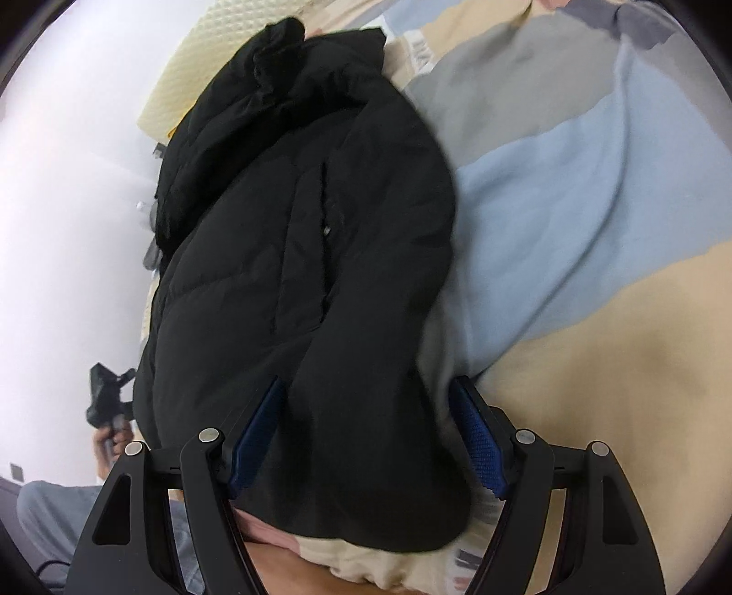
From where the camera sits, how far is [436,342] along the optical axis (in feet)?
0.379

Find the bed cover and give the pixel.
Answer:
[421,50]

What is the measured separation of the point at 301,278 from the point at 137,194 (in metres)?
1.981

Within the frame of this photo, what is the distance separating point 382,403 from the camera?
0.092 metres

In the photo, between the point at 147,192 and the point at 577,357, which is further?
the point at 147,192

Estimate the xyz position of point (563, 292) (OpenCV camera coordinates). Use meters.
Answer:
(0.083, -0.005, 0.096)

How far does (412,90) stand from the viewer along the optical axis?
19.5cm

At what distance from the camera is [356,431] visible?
9.2cm

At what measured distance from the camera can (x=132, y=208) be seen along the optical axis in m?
1.259

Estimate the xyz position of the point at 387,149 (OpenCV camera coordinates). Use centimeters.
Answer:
(1.4, -9.5, 15.3)

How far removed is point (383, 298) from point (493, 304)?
4.9cm

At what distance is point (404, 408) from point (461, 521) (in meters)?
0.059

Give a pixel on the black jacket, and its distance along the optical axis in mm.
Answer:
[311, 256], 162 mm

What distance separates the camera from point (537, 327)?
0.329 ft

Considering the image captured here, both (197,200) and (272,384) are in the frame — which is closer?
(272,384)

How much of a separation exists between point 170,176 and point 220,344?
1.086 ft

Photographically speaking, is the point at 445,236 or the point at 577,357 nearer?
the point at 577,357

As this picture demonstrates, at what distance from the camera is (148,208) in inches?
45.73

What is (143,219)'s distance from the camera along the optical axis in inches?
52.20
